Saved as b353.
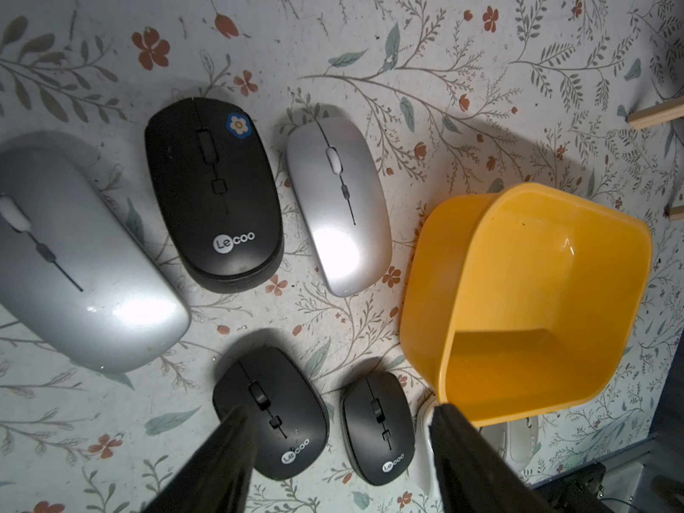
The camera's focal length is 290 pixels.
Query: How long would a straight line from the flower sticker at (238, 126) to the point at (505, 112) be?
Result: 22.0 centimeters
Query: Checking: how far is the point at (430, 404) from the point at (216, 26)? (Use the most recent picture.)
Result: 30.3 centimeters
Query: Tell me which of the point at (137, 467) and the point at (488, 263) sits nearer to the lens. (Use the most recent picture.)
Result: The point at (137, 467)
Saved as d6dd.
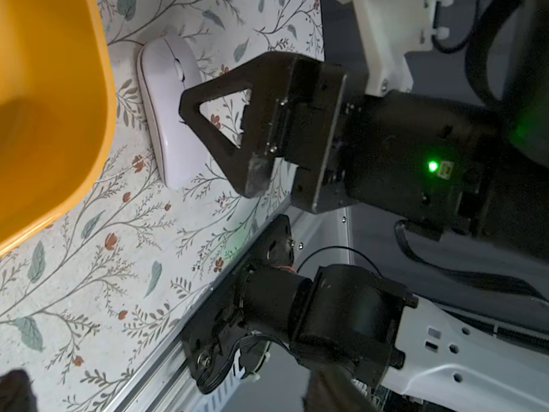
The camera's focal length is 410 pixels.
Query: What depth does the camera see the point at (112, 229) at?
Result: 27.2 centimeters
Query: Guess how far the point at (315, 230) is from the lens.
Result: 59.3 centimeters
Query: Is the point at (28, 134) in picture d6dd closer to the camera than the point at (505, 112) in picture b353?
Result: Yes
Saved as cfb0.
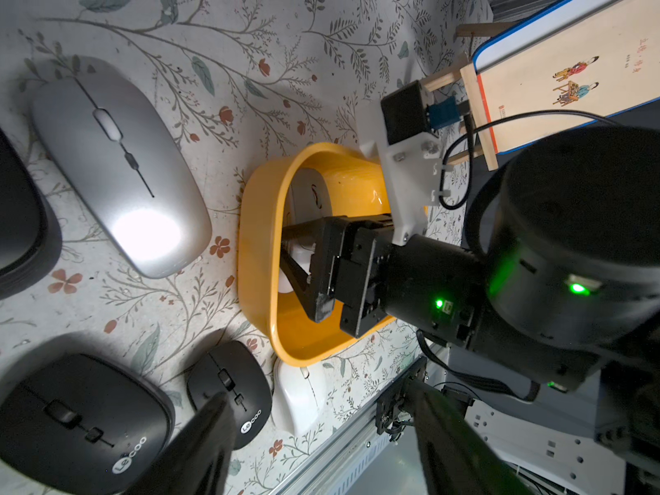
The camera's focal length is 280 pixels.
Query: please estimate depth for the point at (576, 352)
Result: 12.4 centimeters
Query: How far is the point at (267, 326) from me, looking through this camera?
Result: 18.8 centimeters
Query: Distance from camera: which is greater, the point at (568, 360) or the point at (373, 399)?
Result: The point at (373, 399)
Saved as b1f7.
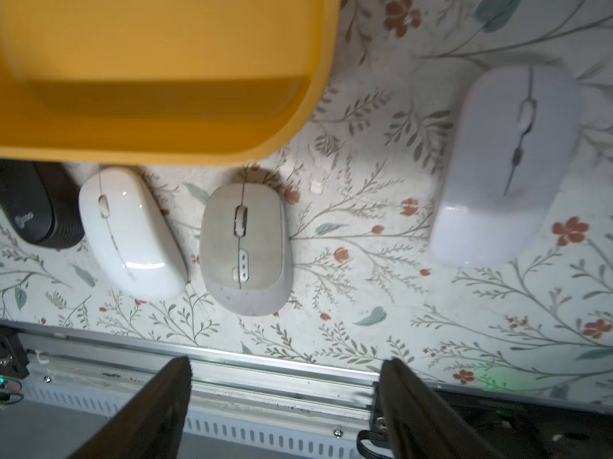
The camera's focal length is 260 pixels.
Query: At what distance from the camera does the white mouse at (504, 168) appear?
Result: 14.8 centimeters
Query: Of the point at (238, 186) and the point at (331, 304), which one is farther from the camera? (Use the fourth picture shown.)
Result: The point at (331, 304)
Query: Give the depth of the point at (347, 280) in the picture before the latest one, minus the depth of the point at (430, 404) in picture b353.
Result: -10.3 centimeters
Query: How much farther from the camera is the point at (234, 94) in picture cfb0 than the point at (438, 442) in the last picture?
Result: 13.8 centimeters
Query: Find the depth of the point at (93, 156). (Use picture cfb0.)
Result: 13.3 centimeters
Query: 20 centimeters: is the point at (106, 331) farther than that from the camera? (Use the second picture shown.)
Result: Yes
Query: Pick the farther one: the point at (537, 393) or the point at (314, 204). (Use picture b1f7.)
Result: The point at (537, 393)
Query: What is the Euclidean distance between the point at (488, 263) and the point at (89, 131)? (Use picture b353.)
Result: 29.8 centimeters
